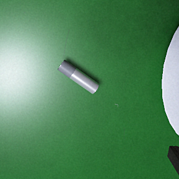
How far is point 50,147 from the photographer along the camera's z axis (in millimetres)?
293

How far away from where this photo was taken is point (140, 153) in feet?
0.993

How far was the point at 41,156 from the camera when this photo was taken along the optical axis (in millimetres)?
296

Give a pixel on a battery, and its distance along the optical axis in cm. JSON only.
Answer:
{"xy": [78, 77], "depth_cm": 25.3}

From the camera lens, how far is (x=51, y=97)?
0.273 meters

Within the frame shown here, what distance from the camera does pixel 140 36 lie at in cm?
25.8

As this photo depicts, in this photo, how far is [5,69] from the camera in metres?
0.260

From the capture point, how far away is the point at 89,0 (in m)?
0.243
